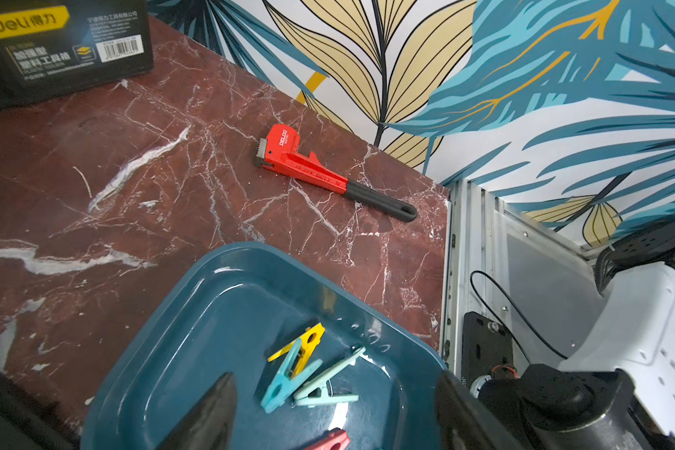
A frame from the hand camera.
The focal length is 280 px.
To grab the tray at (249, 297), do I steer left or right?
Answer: Left, judging by the image.
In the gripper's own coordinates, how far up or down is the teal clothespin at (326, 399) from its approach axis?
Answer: The gripper should go 6 in down.
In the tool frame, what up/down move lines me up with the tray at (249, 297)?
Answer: Move the gripper 3 in down.
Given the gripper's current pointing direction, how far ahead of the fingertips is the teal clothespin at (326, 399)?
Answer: About 4 in, forward only.
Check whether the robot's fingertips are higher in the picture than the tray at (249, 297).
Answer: No.
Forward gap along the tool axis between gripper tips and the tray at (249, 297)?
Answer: About 6 in, forward only.
